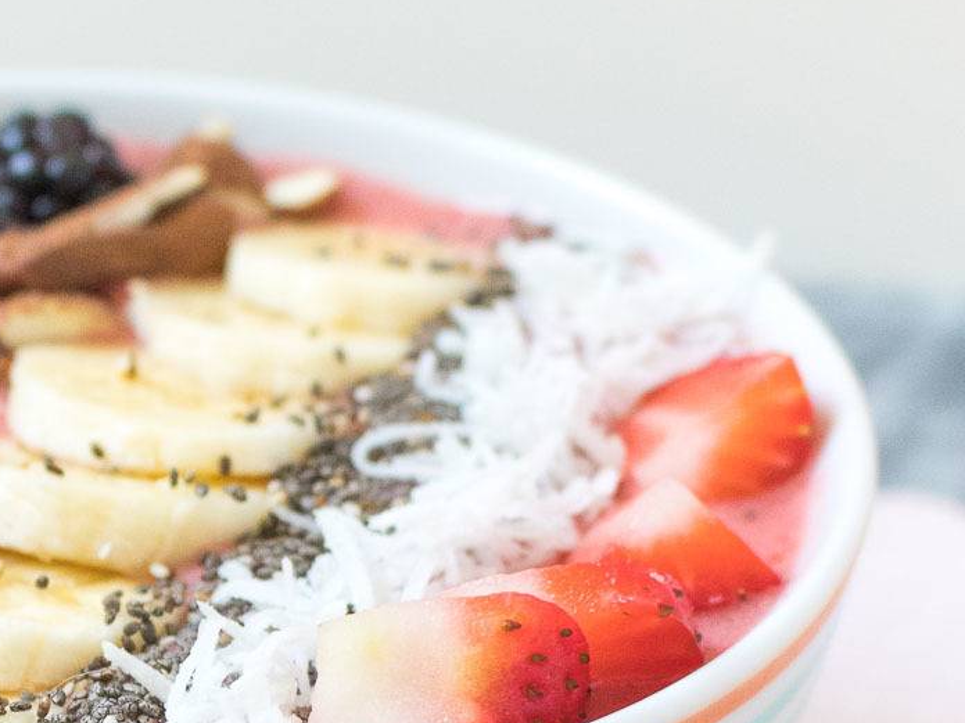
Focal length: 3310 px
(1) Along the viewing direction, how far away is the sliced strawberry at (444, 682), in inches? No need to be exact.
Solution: 12 in
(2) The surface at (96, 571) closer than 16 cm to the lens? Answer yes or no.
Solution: no
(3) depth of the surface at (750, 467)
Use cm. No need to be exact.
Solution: 35 cm
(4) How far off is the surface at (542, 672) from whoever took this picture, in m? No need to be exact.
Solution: 0.30 m
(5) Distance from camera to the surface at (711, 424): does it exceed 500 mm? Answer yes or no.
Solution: no
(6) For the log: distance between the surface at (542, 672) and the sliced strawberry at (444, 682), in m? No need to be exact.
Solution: 0.01 m
